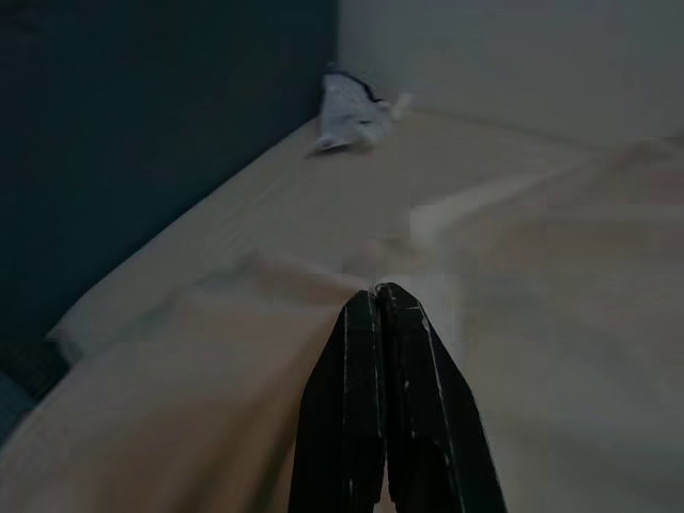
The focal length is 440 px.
What is the depth value of the surface at (417, 107)?
[a] 100.6 cm
[b] 57.7 cm
[c] 175.3 cm
[d] 305.4 cm
Answer: [a]
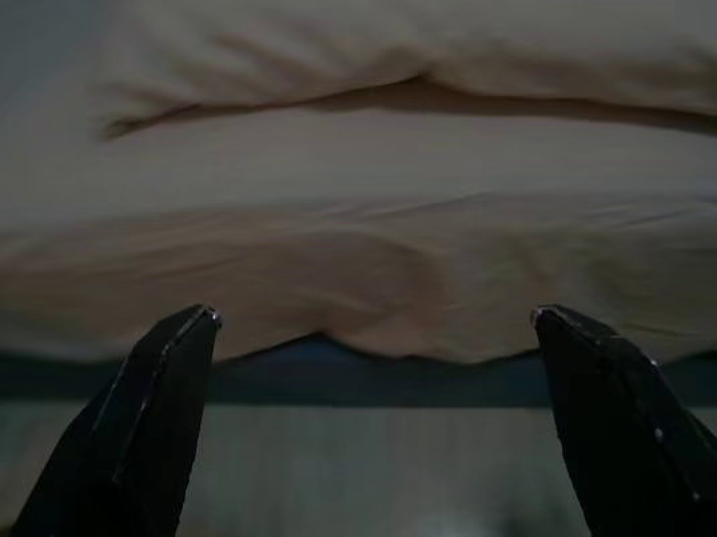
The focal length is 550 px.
What is the depth value of the surface at (63, 246)?
[a] 96.2 cm
[b] 45.9 cm
Answer: [b]
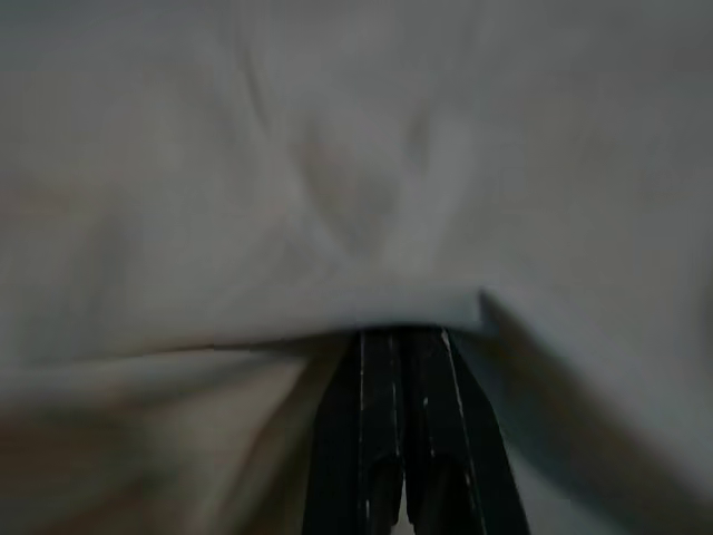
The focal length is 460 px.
What is the depth value of the surface at (223, 401)?
[a] 22.8 cm
[b] 36.3 cm
[c] 14.3 cm
[d] 9.0 cm
Answer: [d]
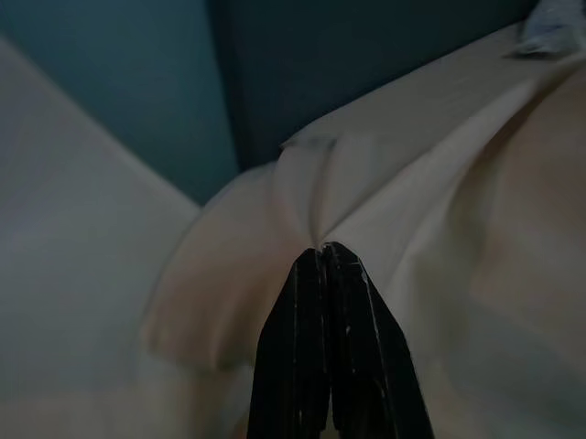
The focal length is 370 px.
What is the depth value of the surface at (450, 63)?
[a] 41.8 cm
[b] 11.5 cm
[c] 79.8 cm
[d] 21.9 cm
Answer: [c]
